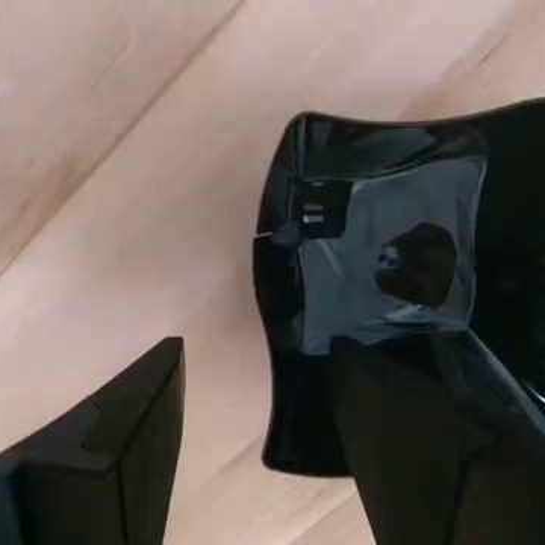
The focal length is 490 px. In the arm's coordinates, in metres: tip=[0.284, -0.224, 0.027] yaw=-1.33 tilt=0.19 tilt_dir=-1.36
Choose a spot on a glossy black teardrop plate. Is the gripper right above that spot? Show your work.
Glossy black teardrop plate: pixel (448, 227)
Where the gripper would land: (227, 301)
Offset right in the image ≈ 0.037 m
Offset up in the image ≈ 0.031 m
Image right, in the arm's axes = (cos(yaw), sin(yaw)) = (cos(-1.33), sin(-1.33)) = (0.238, -0.971)
Image up, in the arm's axes = (-sin(yaw), cos(yaw)) = (0.971, 0.238)
Move = offset right × image right + offset up × image up = 0.037 × (0.238, -0.971) + 0.031 × (0.971, 0.238) = (0.039, -0.029) m
Goal = tip + move = (0.284, -0.224) + (0.039, -0.029) = (0.323, -0.253) m
Length of the move = √(0.039² + (-0.029)²) = 0.049 m
Lined up (within 0.02 m)? 0.049 ≥ 0.02, so no
